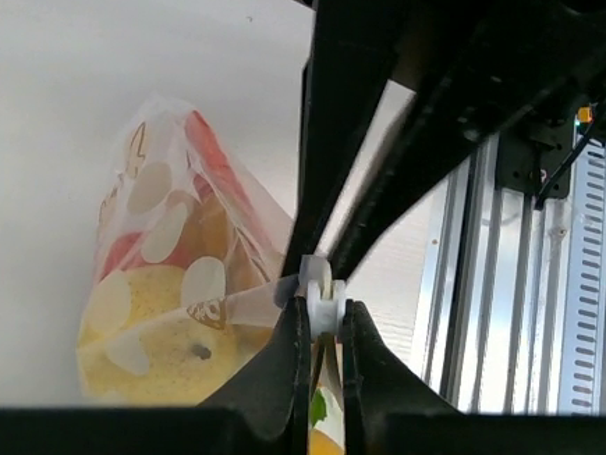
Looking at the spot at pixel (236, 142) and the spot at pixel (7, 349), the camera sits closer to the spot at pixel (7, 349).
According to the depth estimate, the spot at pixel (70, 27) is 44.6 centimetres from the camera.
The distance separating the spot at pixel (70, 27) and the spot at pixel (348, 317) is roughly 41.4 centimetres.
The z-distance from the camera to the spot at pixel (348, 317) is 12.8 centimetres.
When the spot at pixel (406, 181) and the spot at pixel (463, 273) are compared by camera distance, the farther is the spot at pixel (463, 273).
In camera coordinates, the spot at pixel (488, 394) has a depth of 42.4 centimetres.
